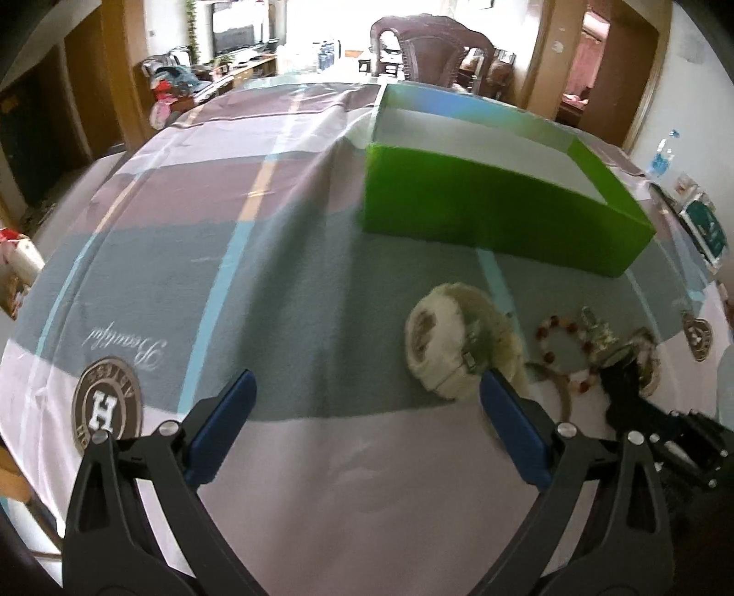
Input: Work out how far the cream watch near (440, 339) is from the camera's viewpoint. I need it in m. Tell me briefly.
Output: Relative to the camera, the cream watch near (440, 339) sits at a depth of 0.123 m.
Input: Work out how far the green box near (496, 215) is from the camera's viewpoint. I need it in m. Tell me briefly.
Output: Relative to the camera, the green box near (496, 215) sits at a depth of 0.183 m.
Input: Work out how far the surface at (490, 206) is from the camera's viewpoint. I need it in m. Tell me briefly.
Output: Relative to the camera, the surface at (490, 206) sits at a depth of 0.177 m.
